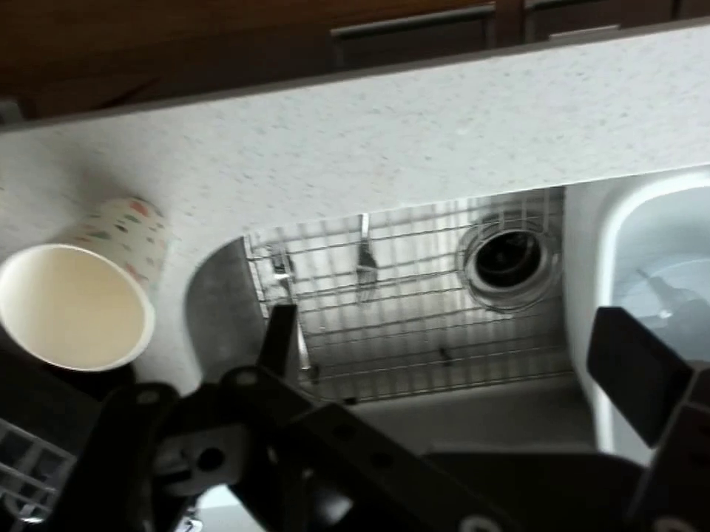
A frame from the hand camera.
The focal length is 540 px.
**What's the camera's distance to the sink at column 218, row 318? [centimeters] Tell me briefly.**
Somewhere near 55.7cm.

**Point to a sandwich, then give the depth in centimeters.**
I don't see a sandwich.

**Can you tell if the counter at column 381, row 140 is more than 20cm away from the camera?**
yes

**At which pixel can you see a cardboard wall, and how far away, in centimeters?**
I can't see the cardboard wall here.

